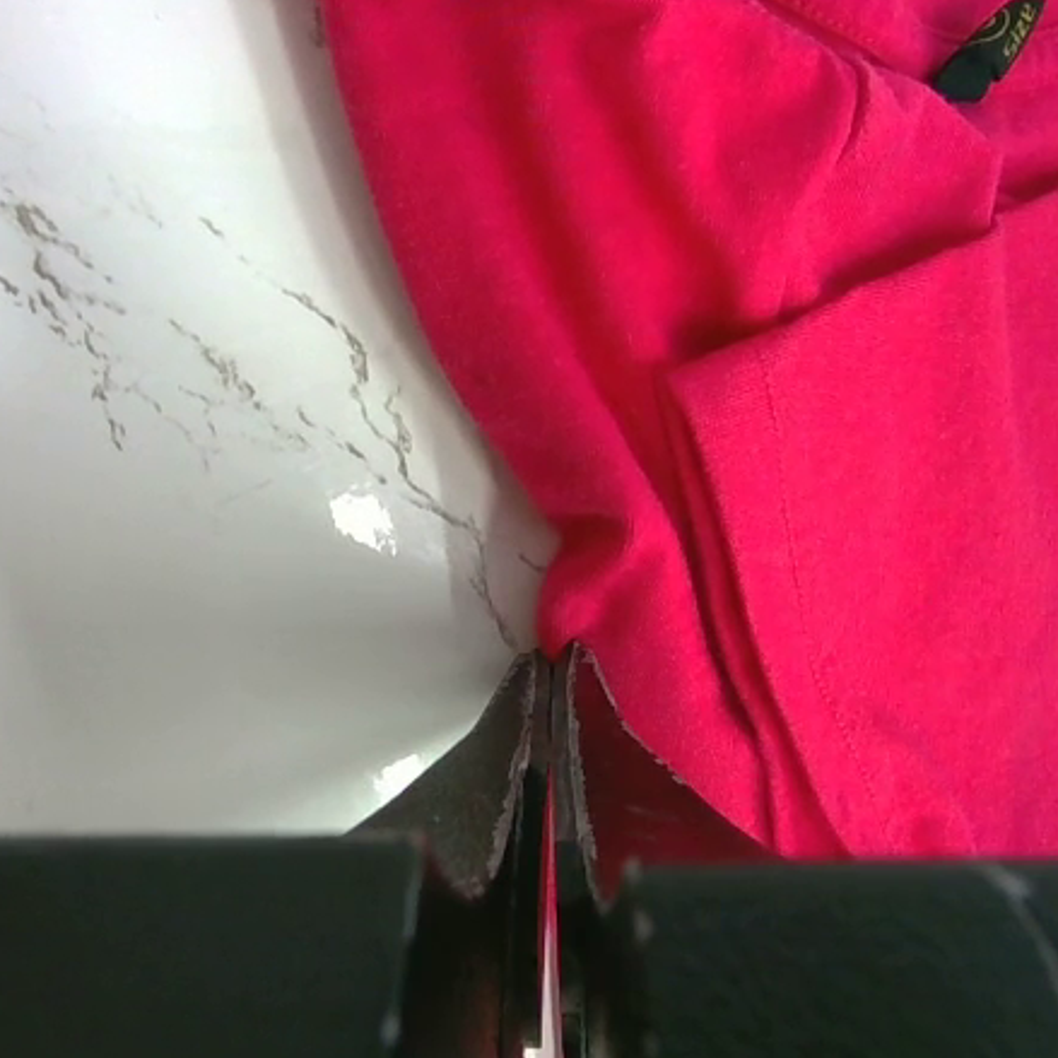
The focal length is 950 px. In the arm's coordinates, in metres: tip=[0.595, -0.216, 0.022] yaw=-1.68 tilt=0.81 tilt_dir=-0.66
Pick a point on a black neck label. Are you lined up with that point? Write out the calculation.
Black neck label: pixel (994, 46)
Where the gripper would land, going straight down: (536, 660)
Error right in the image ≈ 0.082 m
Error up in the image ≈ 0.099 m
Image right, in the arm's axes = (cos(yaw), sin(yaw)) = (cos(-1.68), sin(-1.68)) = (-0.109, -0.994)
Image up, in the arm's axes = (-sin(yaw), cos(yaw)) = (0.994, -0.109)
Move = error right × image right + error up × image up = 0.082 × (-0.109, -0.994) + 0.099 × (0.994, -0.109) = (0.089, -0.092) m
New position = tip + move = (0.595, -0.216) + (0.089, -0.092) = (0.684, -0.308) m
Length of the move = √(0.089² + (-0.092)²) = 0.128 m
Lined up (within 0.02 m)? 0.128 ≥ 0.02, so no
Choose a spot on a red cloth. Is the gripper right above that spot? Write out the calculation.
Red cloth: pixel (897, 401)
Where the gripper would land, going straight down: (536, 660)
Error right in the image ≈ 0.070 m
Error up in the image ≈ 0.040 m
Image right, in the arm's axes = (cos(yaw), sin(yaw)) = (cos(-1.68), sin(-1.68)) = (-0.109, -0.994)
Image up, in the arm's axes = (-sin(yaw), cos(yaw)) = (0.994, -0.109)
Move = error right × image right + error up × image up = 0.070 × (-0.109, -0.994) + 0.040 × (0.994, -0.109) = (0.032, -0.074) m
New position = tip + move = (0.595, -0.216) + (0.032, -0.074) = (0.627, -0.290) m
Length of the move = √(0.032² + (-0.074)²) = 0.081 m
Lined up (within 0.02 m)? 0.081 ≥ 0.02, so no
